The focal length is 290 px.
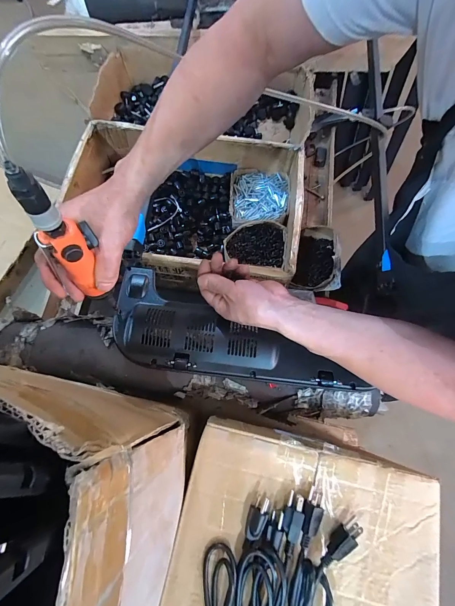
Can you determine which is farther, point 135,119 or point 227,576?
point 135,119

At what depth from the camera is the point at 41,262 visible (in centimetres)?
32.2

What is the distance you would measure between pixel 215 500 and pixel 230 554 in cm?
6.3

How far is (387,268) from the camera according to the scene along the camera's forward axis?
1.681ft

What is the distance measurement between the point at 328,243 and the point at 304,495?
59.1 centimetres

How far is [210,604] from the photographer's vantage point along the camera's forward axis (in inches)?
14.40

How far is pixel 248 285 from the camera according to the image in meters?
0.404

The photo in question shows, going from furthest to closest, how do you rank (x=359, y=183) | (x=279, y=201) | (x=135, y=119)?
(x=359, y=183)
(x=135, y=119)
(x=279, y=201)

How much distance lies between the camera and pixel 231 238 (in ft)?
2.353

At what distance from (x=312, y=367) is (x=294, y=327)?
0.402ft

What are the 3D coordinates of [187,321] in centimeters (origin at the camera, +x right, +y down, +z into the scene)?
(-6.8, 3.0, 48.6)

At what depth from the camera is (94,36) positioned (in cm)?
79.8

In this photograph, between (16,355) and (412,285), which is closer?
(412,285)

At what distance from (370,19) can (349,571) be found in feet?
2.034

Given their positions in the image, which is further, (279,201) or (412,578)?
(279,201)

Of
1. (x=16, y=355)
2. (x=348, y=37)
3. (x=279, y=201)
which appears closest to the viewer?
(x=348, y=37)

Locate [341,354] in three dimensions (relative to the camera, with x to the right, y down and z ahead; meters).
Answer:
(0.148, 0.068, 0.375)

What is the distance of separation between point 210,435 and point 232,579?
0.564 ft

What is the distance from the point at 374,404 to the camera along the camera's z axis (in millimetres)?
514

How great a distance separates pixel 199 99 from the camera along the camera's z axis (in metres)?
0.328

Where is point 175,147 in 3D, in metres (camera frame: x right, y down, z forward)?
(-0.062, -0.185, 0.344)

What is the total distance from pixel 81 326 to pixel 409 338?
1.750 ft

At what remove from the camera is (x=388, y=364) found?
36.0 cm
